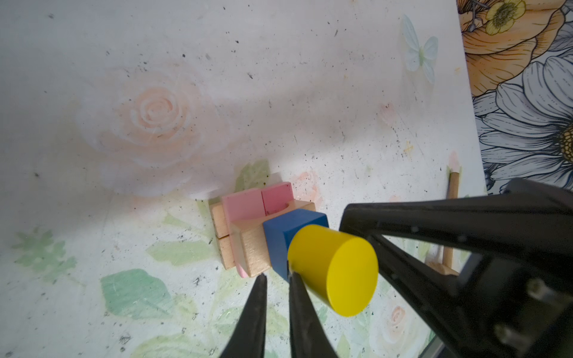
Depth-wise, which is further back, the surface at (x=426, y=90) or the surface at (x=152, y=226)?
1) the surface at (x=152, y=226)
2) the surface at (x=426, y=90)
2
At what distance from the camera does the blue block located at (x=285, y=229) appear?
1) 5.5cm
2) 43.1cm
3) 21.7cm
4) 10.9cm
4
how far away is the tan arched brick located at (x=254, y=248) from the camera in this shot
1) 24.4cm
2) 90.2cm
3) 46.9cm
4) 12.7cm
4
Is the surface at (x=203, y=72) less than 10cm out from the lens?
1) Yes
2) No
2
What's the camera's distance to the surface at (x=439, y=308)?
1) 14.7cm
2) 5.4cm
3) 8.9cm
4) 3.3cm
3
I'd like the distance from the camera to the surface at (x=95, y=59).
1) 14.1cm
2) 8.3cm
1
